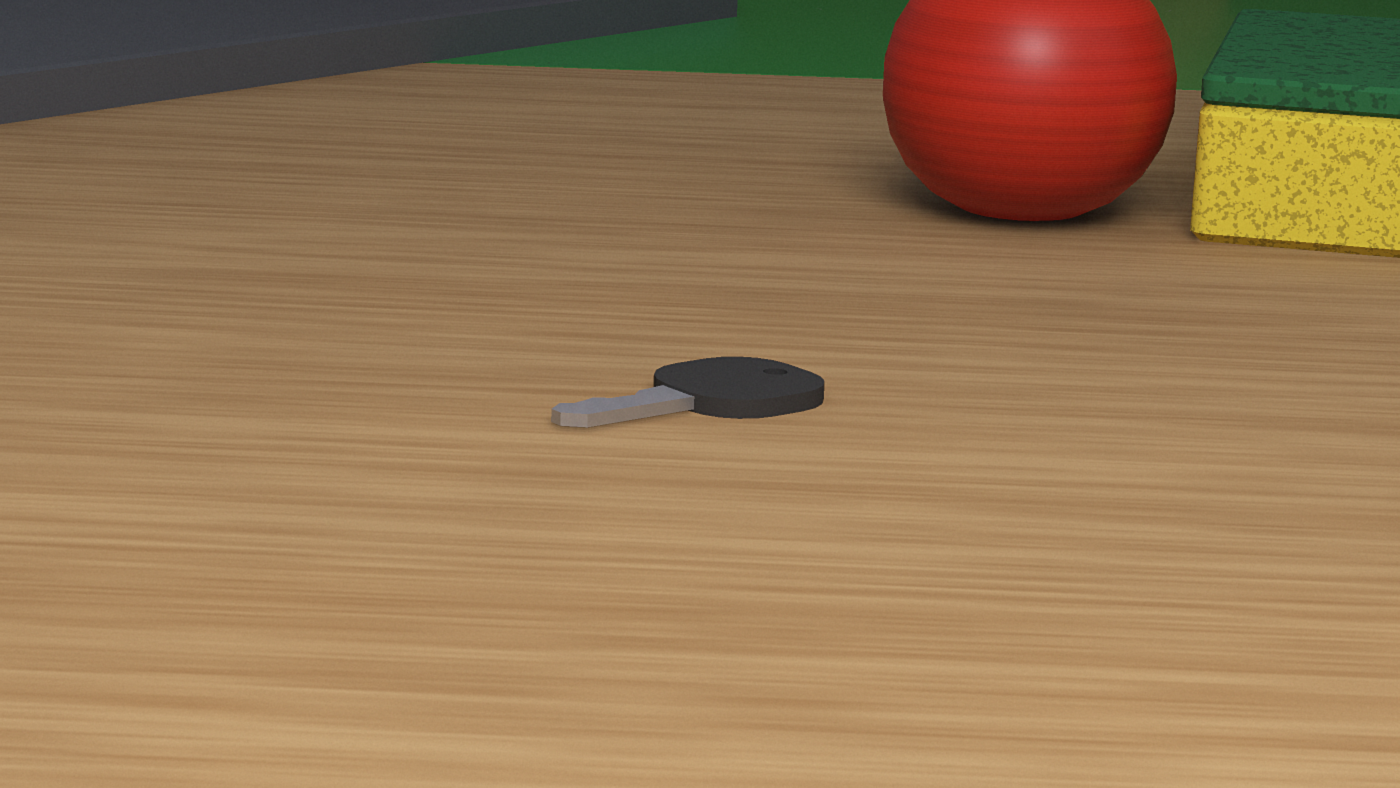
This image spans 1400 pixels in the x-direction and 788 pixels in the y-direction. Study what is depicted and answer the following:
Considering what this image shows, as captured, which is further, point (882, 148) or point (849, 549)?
point (882, 148)

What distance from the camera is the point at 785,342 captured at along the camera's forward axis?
0.525 meters

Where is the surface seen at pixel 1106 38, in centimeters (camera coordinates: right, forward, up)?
(8.0, 60.4, 7.0)

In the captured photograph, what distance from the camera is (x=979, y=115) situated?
60.5 centimetres

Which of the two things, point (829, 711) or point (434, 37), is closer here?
point (829, 711)

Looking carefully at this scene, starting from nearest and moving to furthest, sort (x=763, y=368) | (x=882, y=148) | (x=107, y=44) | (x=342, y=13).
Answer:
(x=763, y=368) < (x=882, y=148) < (x=107, y=44) < (x=342, y=13)

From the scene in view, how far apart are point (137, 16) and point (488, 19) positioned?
0.101 metres

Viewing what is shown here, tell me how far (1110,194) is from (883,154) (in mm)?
92

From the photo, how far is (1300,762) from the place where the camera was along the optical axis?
34.4cm

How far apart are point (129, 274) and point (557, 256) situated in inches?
3.22

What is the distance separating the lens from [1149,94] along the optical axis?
611mm

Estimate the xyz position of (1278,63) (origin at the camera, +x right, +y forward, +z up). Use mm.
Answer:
(119, 629, 68)

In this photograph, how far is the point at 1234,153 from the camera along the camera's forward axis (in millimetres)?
612

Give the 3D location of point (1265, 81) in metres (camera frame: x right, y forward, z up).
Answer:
(0.113, 0.608, 0.062)

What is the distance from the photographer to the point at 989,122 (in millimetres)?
604

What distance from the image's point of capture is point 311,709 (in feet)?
1.143

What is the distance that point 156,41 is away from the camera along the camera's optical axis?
803 millimetres

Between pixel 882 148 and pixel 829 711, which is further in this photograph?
pixel 882 148

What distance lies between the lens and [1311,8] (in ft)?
3.215

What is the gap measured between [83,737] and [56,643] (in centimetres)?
3.1

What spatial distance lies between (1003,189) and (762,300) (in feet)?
0.262

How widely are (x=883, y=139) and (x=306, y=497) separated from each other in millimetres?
318

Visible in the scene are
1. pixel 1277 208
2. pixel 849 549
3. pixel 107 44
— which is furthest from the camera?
pixel 107 44
